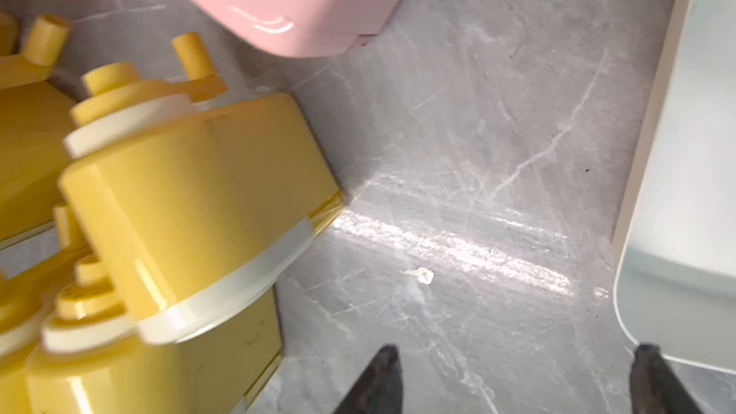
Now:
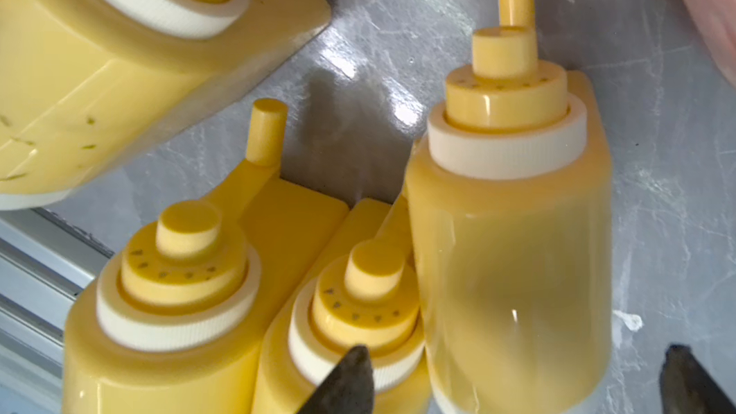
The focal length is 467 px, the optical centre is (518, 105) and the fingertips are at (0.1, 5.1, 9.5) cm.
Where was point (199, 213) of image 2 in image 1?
out of view
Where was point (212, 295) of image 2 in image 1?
out of view
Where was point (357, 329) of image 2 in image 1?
[82, 302]
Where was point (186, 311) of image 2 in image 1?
out of view
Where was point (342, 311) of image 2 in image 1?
[71, 295]
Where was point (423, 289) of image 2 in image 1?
[101, 249]
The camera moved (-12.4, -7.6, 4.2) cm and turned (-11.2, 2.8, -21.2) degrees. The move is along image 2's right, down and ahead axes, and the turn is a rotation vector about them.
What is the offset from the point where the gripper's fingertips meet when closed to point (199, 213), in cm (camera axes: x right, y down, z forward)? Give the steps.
Match in image 1: out of view, so can't triangulate
Depth: about 12.0 cm
Right of the camera: about -8.2 cm
Down from the camera: about 2.6 cm
Offset = (right, down, depth) - fingertips = (-8.2, 2.6, 12.0) - (0.1, 5.1, 9.5) = (-8.3, -2.5, 2.5) cm
Between the fingers? no
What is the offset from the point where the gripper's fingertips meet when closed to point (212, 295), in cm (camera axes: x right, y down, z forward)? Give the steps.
Match in image 1: out of view, so can't triangulate
Depth: about 11.6 cm
Right of the camera: about -7.6 cm
Down from the camera: about 4.4 cm
Offset = (right, down, depth) - fingertips = (-7.6, 4.4, 11.6) - (0.1, 5.1, 9.5) = (-7.7, -0.7, 2.1) cm
Between the fingers? no
